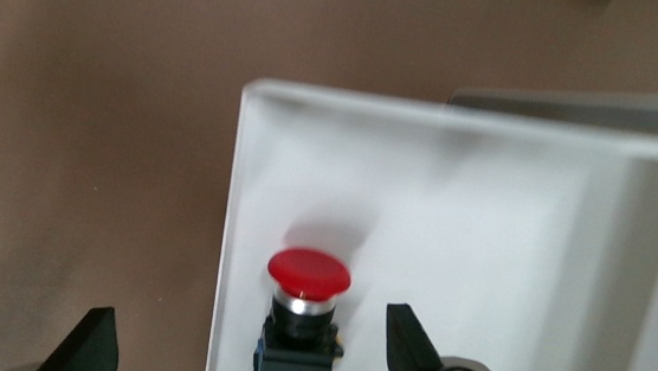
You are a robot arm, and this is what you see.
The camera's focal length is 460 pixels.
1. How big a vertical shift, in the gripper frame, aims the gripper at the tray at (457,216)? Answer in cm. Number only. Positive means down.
-2.0
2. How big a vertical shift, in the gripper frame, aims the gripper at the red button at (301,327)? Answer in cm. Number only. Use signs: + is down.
2.8
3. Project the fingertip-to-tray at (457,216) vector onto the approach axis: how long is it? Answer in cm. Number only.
5.7
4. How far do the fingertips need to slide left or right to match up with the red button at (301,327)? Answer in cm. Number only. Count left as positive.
-2.0
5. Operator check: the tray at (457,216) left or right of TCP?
right
